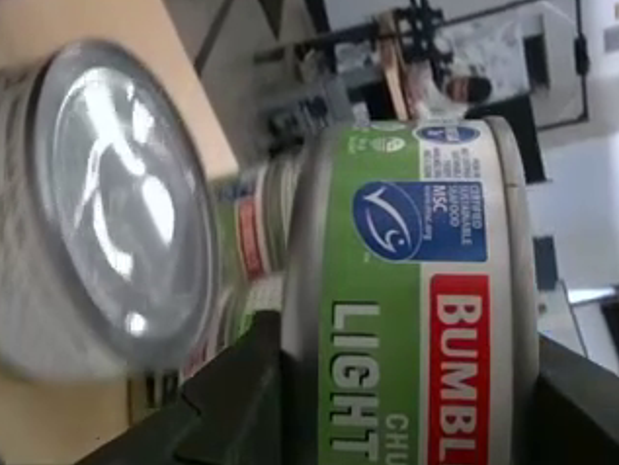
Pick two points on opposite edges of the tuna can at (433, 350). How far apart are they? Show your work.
Physical span: about 3.2 cm
Edge pixels: (286, 352), (536, 349)
Span in the image = sqrt((536 - 286)^2 + (352 - 349)^2) = 250 px
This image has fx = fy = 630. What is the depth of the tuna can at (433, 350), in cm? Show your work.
Depth = focal length * physical span / span in the image = 630 * 3.2 / 250 = 8.1 cm
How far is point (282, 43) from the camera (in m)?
3.717
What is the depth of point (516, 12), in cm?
368.5
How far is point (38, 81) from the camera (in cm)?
15.7
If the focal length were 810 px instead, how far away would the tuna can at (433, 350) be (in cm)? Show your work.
Depth = focal length * physical span / span in the image = 810 * 3.2 / 250 = 10.4 cm
